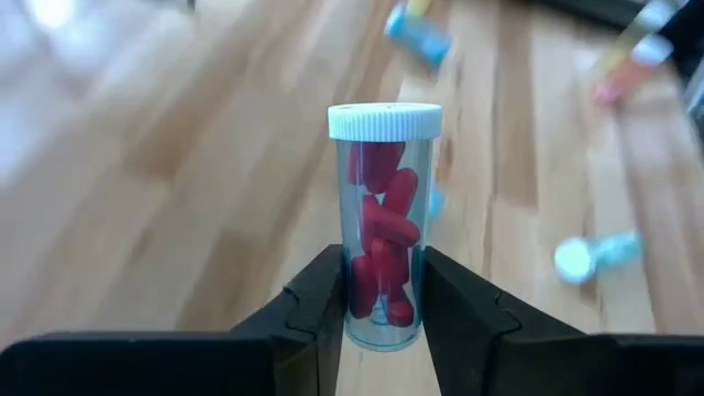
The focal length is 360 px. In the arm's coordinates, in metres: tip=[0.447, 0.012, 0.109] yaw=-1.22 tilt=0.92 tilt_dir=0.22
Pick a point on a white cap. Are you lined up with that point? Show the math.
White cap: at (385, 122)
Going straight down, the gripper lands at: (387, 262)
Error right in the picture ≈ -0.011 m
Error up in the picture ≈ 0.013 m
Picture right, in the arm's axes = (cos(yaw), sin(yaw)) = (cos(-1.22), sin(-1.22)) = (0.344, -0.939)
Picture up, in the arm's axes = (-sin(yaw), cos(yaw)) = (0.939, 0.344)
Move = error right × picture right + error up × picture up = -0.011 × (0.344, -0.939) + 0.013 × (0.939, 0.344) = (0.008, 0.015) m
New position = tip + move = (0.447, 0.012) + (0.008, 0.015) = (0.455, 0.027) m
Length of the move = √(0.008² + 0.015²) = 0.017 m
Lined up (within 0.02 m)? 0.017 < 0.02, so yes
